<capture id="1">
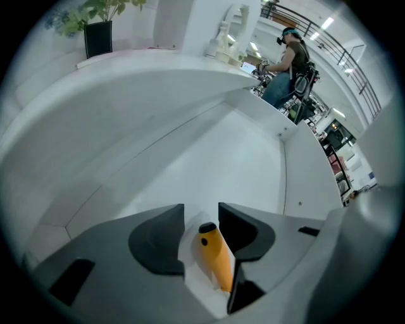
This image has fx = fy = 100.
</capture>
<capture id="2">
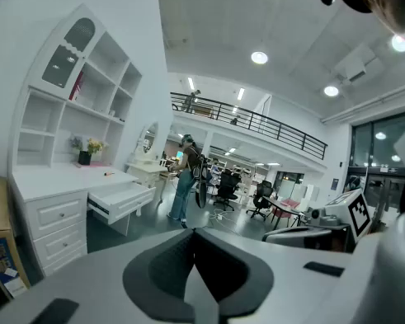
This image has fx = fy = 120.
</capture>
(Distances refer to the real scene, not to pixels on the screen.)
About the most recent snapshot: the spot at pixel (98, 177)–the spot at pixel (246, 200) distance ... 483.5 cm
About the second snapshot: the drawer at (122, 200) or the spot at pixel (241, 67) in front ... The drawer at (122, 200)
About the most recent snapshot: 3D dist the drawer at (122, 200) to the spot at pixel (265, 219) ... 405.4 cm
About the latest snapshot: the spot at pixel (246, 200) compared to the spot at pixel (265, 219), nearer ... The spot at pixel (265, 219)
